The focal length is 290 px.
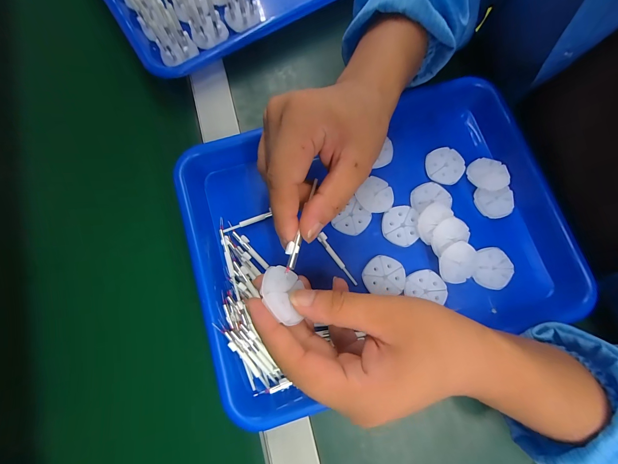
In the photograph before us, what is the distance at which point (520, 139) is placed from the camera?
299 mm

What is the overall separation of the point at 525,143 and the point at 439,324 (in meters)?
0.244

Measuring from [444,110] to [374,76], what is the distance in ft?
0.405

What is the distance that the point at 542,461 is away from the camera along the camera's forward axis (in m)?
0.190

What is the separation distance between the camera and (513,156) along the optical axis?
0.987ft

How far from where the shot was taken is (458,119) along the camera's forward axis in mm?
300

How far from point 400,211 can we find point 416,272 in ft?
0.193

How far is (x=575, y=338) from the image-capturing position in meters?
0.209

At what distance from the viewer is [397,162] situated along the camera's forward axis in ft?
0.946

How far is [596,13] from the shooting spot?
0.615ft

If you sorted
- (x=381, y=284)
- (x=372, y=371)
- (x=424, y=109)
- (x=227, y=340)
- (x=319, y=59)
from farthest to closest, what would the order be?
(x=319, y=59) > (x=424, y=109) > (x=381, y=284) > (x=227, y=340) > (x=372, y=371)

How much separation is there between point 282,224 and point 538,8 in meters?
0.278

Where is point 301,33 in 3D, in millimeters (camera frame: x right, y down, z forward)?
(-9, -230, 329)

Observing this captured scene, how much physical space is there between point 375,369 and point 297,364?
43 millimetres

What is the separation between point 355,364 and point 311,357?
2.5 cm

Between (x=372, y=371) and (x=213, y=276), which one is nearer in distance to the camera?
(x=372, y=371)

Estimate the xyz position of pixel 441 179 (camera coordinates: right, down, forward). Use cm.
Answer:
(13.2, -5.2, 28.5)

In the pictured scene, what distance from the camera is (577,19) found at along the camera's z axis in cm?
19.6

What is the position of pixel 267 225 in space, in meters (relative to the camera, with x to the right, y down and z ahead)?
(-0.040, -0.006, 0.275)

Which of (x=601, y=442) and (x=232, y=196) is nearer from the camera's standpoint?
(x=601, y=442)

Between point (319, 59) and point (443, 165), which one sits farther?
point (319, 59)

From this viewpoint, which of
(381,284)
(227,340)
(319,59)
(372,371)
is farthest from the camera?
(319,59)

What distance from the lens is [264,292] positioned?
0.565 feet
